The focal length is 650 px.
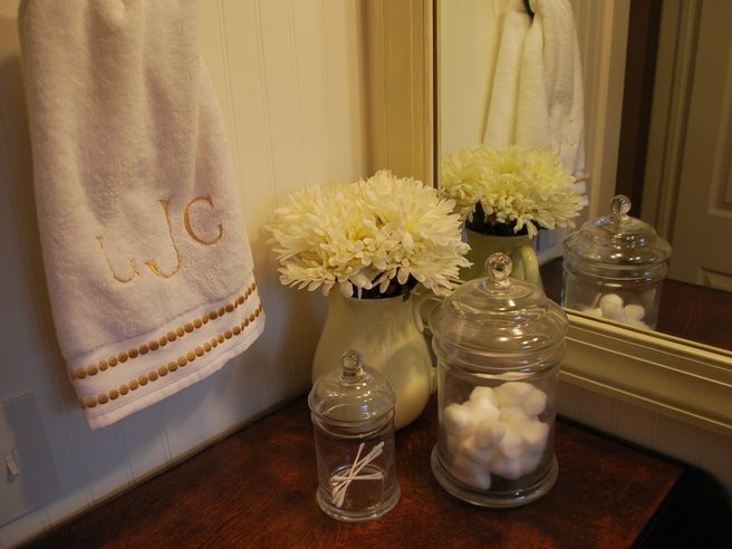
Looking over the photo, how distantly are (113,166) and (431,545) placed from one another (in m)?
0.52

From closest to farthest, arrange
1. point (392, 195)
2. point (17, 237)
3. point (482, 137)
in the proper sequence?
point (17, 237), point (392, 195), point (482, 137)

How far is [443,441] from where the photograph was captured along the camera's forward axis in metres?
0.82

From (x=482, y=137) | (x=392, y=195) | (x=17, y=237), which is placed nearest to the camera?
(x=17, y=237)

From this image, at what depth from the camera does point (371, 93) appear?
100cm

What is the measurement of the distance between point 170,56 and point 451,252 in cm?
40

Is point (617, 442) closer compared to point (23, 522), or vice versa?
point (23, 522)

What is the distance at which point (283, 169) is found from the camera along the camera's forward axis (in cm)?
91

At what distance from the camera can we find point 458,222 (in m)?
0.84

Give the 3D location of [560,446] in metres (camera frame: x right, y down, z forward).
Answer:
(0.26, 0.23, 0.88)

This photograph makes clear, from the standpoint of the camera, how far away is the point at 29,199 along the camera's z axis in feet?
2.20

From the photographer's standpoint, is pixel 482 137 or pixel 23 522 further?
pixel 482 137

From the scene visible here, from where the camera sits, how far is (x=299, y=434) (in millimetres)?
927

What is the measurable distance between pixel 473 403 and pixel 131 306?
0.40 meters

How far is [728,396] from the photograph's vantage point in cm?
76

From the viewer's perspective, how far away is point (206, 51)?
778 mm

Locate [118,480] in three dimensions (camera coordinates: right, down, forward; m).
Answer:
(-0.31, 0.26, 0.82)

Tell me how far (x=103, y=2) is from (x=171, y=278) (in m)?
0.27

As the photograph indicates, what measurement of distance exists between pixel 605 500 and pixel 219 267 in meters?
0.53

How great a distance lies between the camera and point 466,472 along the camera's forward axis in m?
0.78

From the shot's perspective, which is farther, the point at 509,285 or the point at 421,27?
the point at 421,27

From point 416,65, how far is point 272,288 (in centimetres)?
38

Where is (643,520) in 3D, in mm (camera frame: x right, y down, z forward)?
(318, 282, 746)
